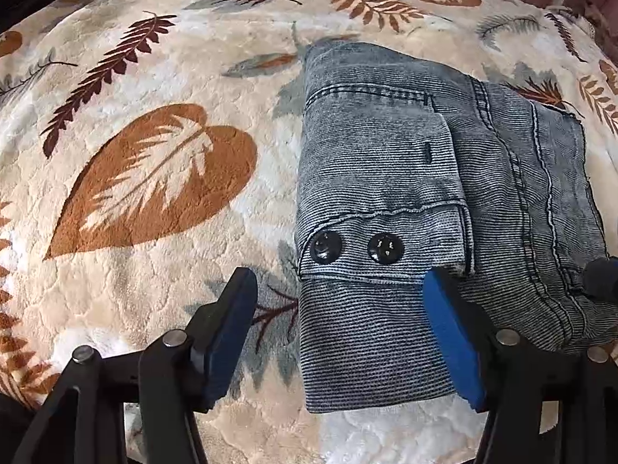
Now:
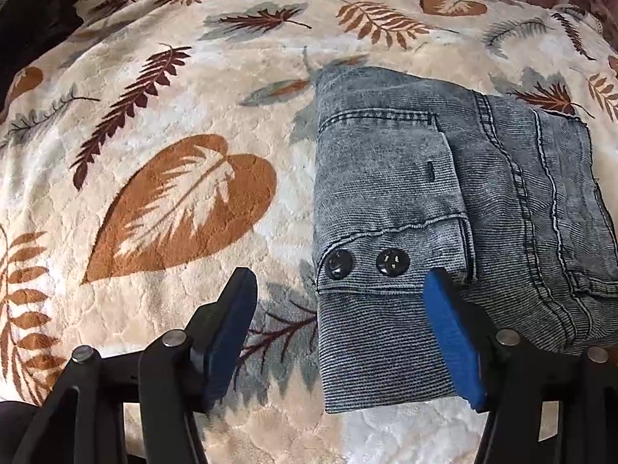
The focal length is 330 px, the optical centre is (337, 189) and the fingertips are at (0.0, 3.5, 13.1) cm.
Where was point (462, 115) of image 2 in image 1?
[459, 99]
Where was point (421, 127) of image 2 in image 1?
[416, 107]
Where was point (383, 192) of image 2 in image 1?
[376, 172]
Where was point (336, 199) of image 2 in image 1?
[325, 176]
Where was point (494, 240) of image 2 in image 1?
[492, 230]
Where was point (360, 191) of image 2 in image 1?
[352, 169]
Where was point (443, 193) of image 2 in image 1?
[441, 177]
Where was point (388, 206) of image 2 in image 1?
[381, 187]
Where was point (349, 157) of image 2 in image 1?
[340, 132]
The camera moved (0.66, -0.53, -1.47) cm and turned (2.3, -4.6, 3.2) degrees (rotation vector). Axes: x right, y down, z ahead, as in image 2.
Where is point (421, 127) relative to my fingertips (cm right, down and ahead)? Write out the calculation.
Same point in image 1: (416, 107)
Lens distortion: small
Corrected for the turn = (416, 107) rotated by (-2.3, 4.6, -3.2) degrees = (439, 114)
Parallax in x = 439 - 421 = 18 px
Pixels from centre = 439 - 337 = 102 px
Depth = (focal length · move right - pixels from centre · move ahead) / parallax = (330 · 0.66 - 102 · (-1.47)) / 18 = (217.8 - (-149.94)) / 18 = 367.74 / 18 = 20.4 cm
Right of the camera = (x - centre x) · depth / focal length = (421 - 337) · 20.4 / 330 = 5.2 cm
Down from the camera = (y - centre y) · depth / focal length = (127 - 189) · 20.4 / 330 = -3.8 cm
From the fingertips = (right, down, depth) - fingertips = (5.2, -3.8, 20.4) - (0.0, 3.5, 13.1) = (5.2, -7.3, 7.3) cm
Between the fingers? no
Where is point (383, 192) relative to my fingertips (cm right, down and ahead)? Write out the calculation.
Same point in image 1: (376, 172)
Lens distortion: small
Corrected for the turn = (376, 172) rotated by (-2.3, 4.6, -3.2) degrees = (402, 182)
Parallax in x = 402 - 383 = 19 px
Pixels from centre = 402 - 337 = 65 px
Depth = (focal length · move right - pixels from centre · move ahead) / parallax = (330 · 0.66 - 65 · (-1.47)) / 19 = (217.8 - (-95.55)) / 19 = 313.35 / 19 = 16.5 cm
Right of the camera = (x - centre x) · depth / focal length = (383 - 337) · 16.5 / 330 = 2.3 cm
Down from the camera = (y - centre y) · depth / focal length = (192 - 189) · 16.5 / 330 = 0.1 cm
From the fingertips = (right, down, depth) - fingertips = (2.3, 0.1, 16.5) - (0.0, 3.5, 13.1) = (2.3, -3.4, 3.4) cm
Between the fingers? no
